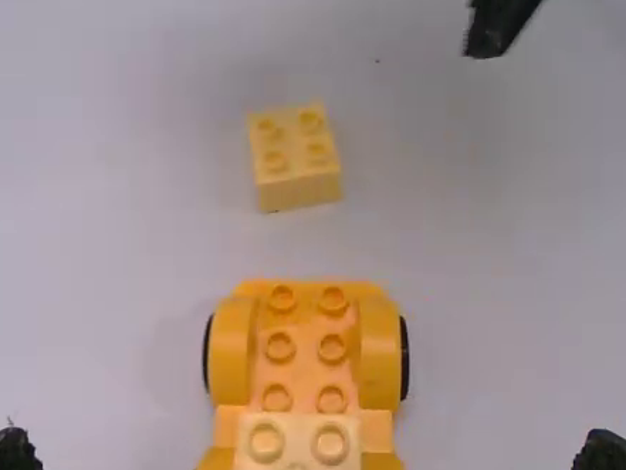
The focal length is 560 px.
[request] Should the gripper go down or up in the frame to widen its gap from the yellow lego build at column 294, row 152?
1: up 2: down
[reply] 2: down
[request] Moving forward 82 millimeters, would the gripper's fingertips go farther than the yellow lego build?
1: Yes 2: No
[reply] 2: No
